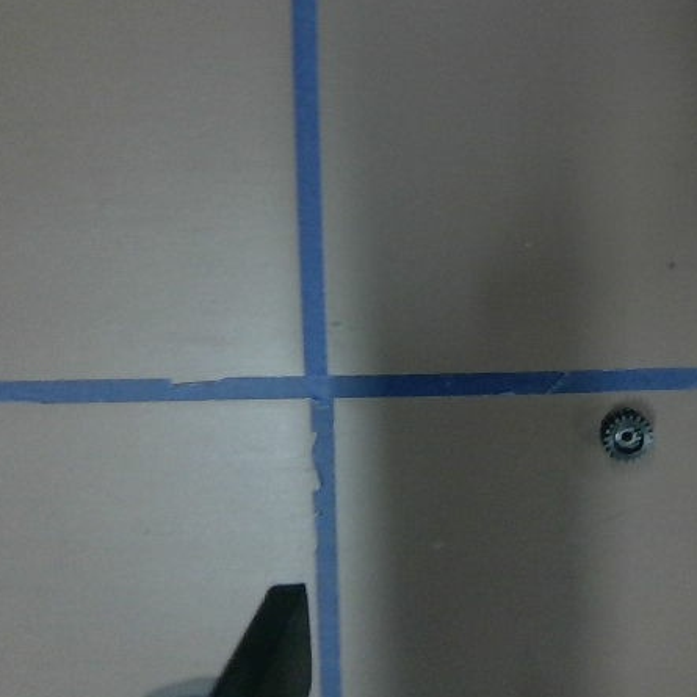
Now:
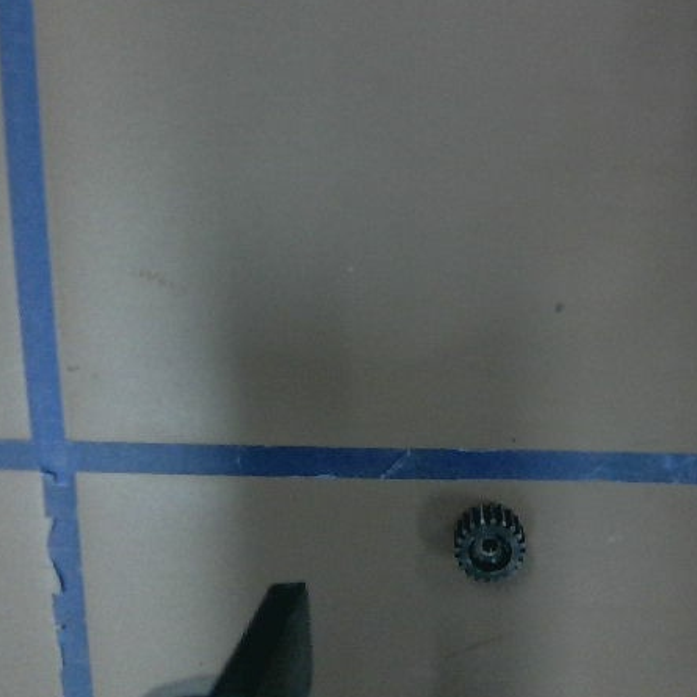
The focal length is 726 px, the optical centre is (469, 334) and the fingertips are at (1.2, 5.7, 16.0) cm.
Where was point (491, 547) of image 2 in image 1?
[628, 437]
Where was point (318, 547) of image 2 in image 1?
[503, 445]
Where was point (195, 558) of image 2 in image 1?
[415, 458]
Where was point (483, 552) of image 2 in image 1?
[622, 441]
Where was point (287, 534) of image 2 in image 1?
[481, 437]
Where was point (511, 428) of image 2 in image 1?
[639, 353]
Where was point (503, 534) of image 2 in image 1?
[637, 427]
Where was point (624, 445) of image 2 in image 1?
out of view
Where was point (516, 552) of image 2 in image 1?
[646, 439]
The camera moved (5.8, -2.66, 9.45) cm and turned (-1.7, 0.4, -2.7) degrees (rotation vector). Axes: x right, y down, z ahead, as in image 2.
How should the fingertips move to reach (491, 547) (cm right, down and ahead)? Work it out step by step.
Match in image 1: (628, 437)
Lens distortion: small
Corrected for the turn = (628, 437) rotated by (1.7, -0.4, 2.7) degrees = (618, 422)
Shift in x = 618 - 491 = 127 px
Pixels from centre = 618 - 469 = 149 px
Depth = (focal length * move right - pixels from centre * move ahead) / shift = (726 * 5.8 - 149 * 9.45) / 127 = (4210.8 - 1408.05) / 127 = 2802.75 / 127 = 22.1 cm
Right of the camera = (x - centre x) * depth / focal length = (491 - 469) * 22.1 / 726 = 0.7 cm
Down from the camera = (y - centre y) * depth / focal length = (547 - 334) * 22.1 / 726 = 6.5 cm
From the fingertips = (right, down, depth) - fingertips = (0.7, 6.5, 22.1) - (1.2, 5.7, 16.0) = (-0.5, 0.8, 6.1) cm
Between the fingers? no
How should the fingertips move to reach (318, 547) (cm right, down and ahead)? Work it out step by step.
Match in image 1: (503, 445)
Lens distortion: small
Corrected for the turn = (503, 445) rotated by (1.7, -0.4, 2.7) degrees = (493, 424)
Shift in x = 493 - 318 = 175 px
Pixels from centre = 493 - 469 = 24 px
Depth = (focal length * move right - pixels from centre * move ahead) / shift = (726 * 5.8 - 24 * 9.45) / 175 = (4210.8 - 226.8) / 175 = 3984 / 175 = 22.8 cm
Right of the camera = (x - centre x) * depth / focal length = (318 - 469) * 22.8 / 726 = -4.7 cm
Down from the camera = (y - centre y) * depth / focal length = (547 - 334) * 22.8 / 726 = 6.7 cm
From the fingertips = (right, down, depth) - fingertips = (-4.7, 6.7, 22.8) - (1.2, 5.7, 16.0) = (-5.9, 1.0, 6.8) cm
Between the fingers? no
